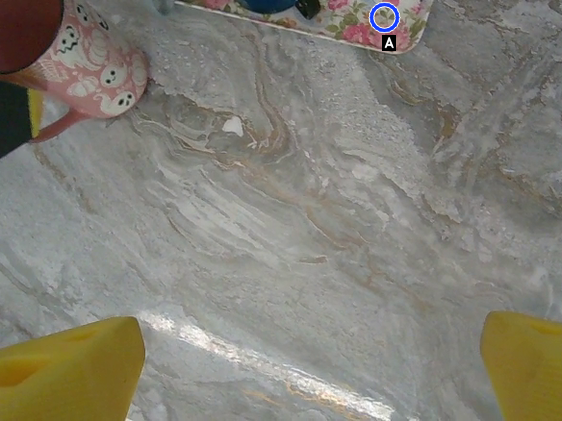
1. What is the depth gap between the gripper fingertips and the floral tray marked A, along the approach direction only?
Approx. 0.319m.
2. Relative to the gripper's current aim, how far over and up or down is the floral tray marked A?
0.072m right and 0.069m up to line up with the floral tray marked A.
